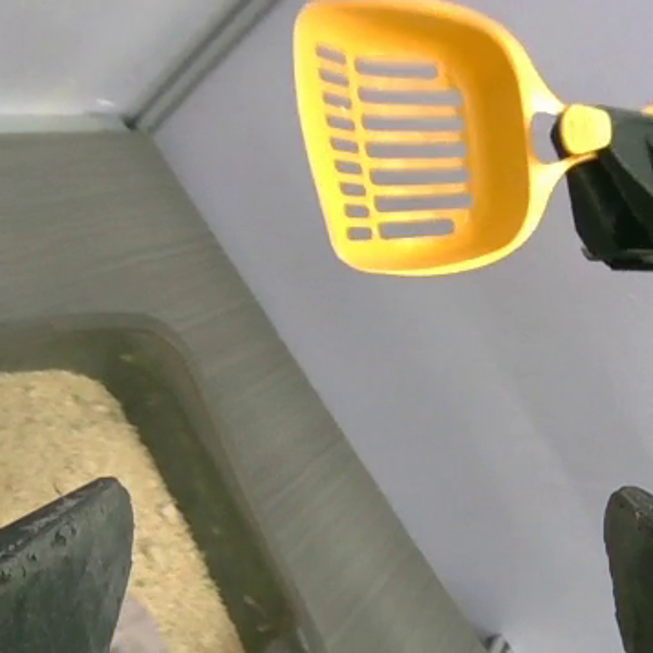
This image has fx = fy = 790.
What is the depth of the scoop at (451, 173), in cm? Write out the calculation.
Actual span ≈ 10.6 cm
Endpoints: (451, 4), (451, 271)
Span in pixels = 271 − 4 = 267 px
Distance = focal length × actual span / span in pixels = 790 × 10.6 / 267 = 31.4 cm
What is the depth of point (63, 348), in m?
0.57
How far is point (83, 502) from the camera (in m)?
0.13
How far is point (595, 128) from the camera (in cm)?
33.3
